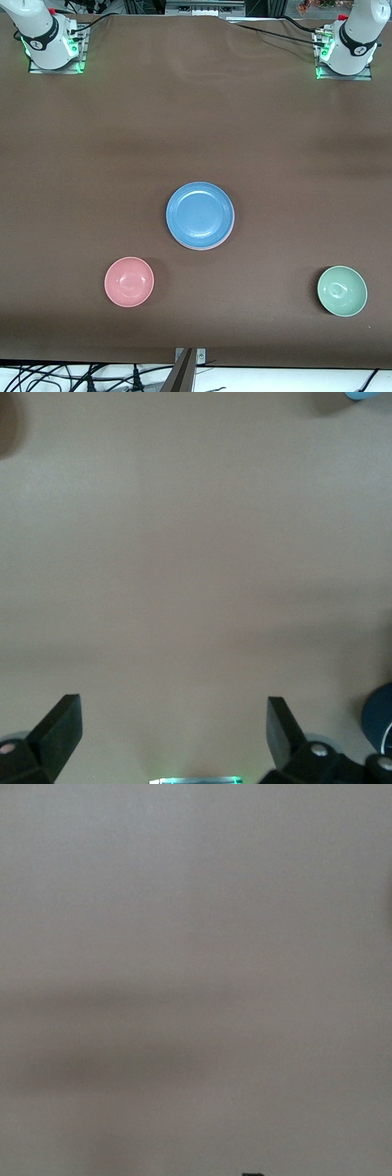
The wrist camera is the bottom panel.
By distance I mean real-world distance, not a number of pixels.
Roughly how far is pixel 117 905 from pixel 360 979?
350 mm

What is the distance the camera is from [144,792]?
1.859 ft

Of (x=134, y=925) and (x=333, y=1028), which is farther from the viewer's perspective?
(x=333, y=1028)

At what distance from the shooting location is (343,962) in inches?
25.93

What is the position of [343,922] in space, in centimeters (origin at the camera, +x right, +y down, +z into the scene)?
(19.5, -7.5, 64.6)

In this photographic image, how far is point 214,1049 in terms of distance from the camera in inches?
25.70

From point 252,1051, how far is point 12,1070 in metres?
0.341

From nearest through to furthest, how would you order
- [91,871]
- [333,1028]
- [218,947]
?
1. [91,871]
2. [218,947]
3. [333,1028]

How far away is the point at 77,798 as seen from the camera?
1.816 ft

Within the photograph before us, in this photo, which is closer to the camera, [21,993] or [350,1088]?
[21,993]

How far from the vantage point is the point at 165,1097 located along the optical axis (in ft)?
2.152

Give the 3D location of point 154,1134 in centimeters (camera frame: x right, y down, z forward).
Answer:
(-6.2, 22.9, 66.6)

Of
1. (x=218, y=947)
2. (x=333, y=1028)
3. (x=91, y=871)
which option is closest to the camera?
(x=91, y=871)

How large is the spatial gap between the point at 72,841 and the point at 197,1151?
1.560 feet

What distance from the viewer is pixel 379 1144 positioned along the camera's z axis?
735 mm

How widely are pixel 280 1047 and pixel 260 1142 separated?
0.154 m

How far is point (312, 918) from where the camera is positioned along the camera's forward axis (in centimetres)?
63.7

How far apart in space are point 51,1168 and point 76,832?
1.574ft

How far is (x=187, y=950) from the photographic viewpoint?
0.616m

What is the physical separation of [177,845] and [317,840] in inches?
7.06

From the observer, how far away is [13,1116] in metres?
0.623

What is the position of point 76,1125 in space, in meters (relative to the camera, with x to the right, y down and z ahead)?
(-0.175, 0.214, 0.642)

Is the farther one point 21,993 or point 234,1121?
point 234,1121
